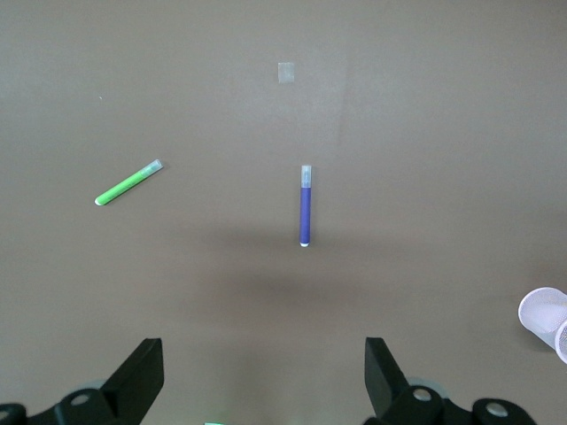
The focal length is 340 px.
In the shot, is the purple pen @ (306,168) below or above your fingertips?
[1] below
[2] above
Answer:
[2]
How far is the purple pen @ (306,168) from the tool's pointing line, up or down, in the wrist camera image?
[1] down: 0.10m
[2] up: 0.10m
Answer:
[2]
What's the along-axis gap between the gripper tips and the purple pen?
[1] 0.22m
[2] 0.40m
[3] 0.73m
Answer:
[2]
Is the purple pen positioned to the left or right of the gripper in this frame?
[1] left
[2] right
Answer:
[2]
